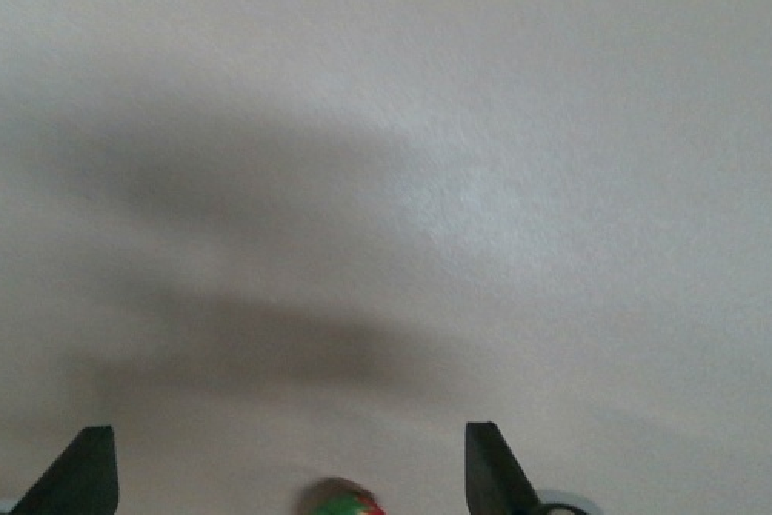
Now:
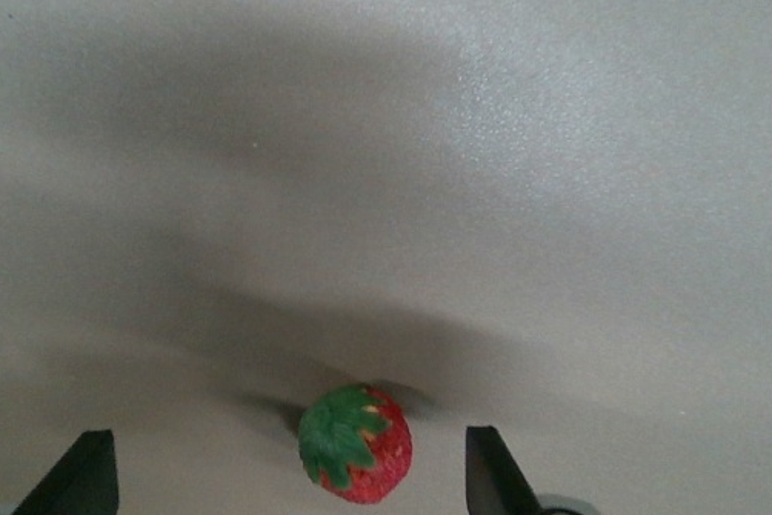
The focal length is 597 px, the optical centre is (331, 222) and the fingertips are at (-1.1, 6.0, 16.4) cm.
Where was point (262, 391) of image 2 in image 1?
[266, 479]
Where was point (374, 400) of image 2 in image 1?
[364, 506]
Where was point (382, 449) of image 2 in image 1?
out of view
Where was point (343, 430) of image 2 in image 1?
out of view
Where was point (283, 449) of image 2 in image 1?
out of view
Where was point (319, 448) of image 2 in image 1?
out of view
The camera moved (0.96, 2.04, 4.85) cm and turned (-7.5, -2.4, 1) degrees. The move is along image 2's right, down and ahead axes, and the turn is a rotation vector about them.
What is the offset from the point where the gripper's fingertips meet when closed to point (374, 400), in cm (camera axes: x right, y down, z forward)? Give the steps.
Same point in image 1: (364, 506)
Lens distortion: small
With the camera's turn undone = (364, 506) rotated by (7.5, 2.4, -1) degrees = (391, 415)
Disparity in x = 391 − 374 = 17 px
Pixels from centre = 391 − 331 = 60 px
Depth = (focal length × move right − pixels from centre × move ahead) / disparity = (597 × 0.96 − 60 × 4.85) / 17 = (573.12 − 291) / 17 = 282.12 / 17 = 16.6 cm
Right of the camera = (x − centre x) × depth / focal length = (374 − 331) × 16.6 / 597 = 1.2 cm
Down from the camera = (y − centre y) × depth / focal length = (400 − 222) × 16.6 / 597 = 4.9 cm
From the fingertips = (right, down, depth) − fingertips = (1.2, 4.9, 16.6) − (-1.1, 6.0, 16.4) = (2.3, -1.1, 0.2) cm
If I closed now, would that point be between the fingertips? maybe
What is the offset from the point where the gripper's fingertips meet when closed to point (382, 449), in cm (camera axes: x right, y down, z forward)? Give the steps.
Same point in image 1: out of view, so can't triangulate
Depth by eye ≈ 15.4 cm
Right of the camera = (x − centre x) × depth / focal length = (382 − 331) × 15.4 / 597 = 1.3 cm
Down from the camera = (y − centre y) × depth / focal length = (449 − 222) × 15.4 / 597 = 5.9 cm
From the fingertips = (right, down, depth) − fingertips = (1.3, 5.9, 15.4) − (-1.1, 6.0, 16.4) = (2.4, -0.1, -1.0) cm
If I closed now, would that point be between the fingertips? maybe
